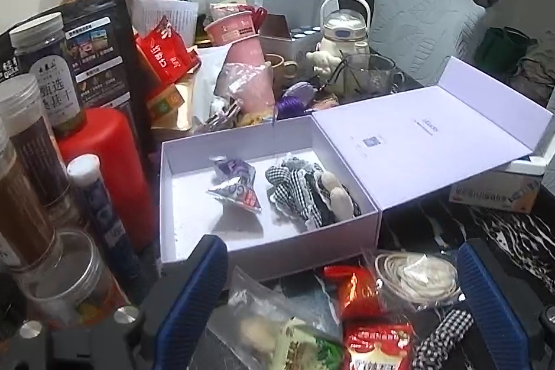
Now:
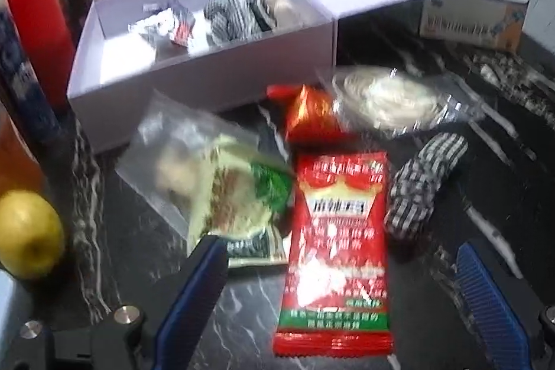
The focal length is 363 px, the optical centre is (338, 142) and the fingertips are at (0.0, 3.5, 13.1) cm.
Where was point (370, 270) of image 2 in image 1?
out of view
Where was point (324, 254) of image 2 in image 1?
out of view
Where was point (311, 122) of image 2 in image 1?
[358, 304]
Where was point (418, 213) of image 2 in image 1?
out of view
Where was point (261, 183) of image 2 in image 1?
[322, 351]
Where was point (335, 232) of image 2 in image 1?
out of view
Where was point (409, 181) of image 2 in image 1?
[426, 356]
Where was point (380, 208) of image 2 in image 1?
[404, 369]
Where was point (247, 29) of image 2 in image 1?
[307, 208]
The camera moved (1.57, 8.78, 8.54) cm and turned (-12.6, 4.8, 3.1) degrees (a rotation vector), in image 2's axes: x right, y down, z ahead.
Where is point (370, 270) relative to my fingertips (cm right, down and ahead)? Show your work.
Same point in image 1: out of view, so can't triangulate
Estimated depth ≈ 18.3 cm
Right of the camera ≈ 1.7 cm
Down from the camera ≈ 6.8 cm
Offset = (right, down, depth) - fingertips = (1.7, 6.8, 18.3) - (0.0, 3.5, 13.1) = (1.7, 3.3, 5.2) cm
Between the fingers? no
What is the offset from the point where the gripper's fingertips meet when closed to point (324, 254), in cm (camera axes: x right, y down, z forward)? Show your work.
Same point in image 1: out of view, so can't triangulate
Estimated depth ≈ 18.9 cm
Right of the camera ≈ -0.7 cm
Down from the camera ≈ 6.0 cm
Offset = (right, down, depth) - fingertips = (-0.7, 6.0, 18.9) - (0.0, 3.5, 13.1) = (-0.7, 2.5, 5.8) cm
Between the fingers? no
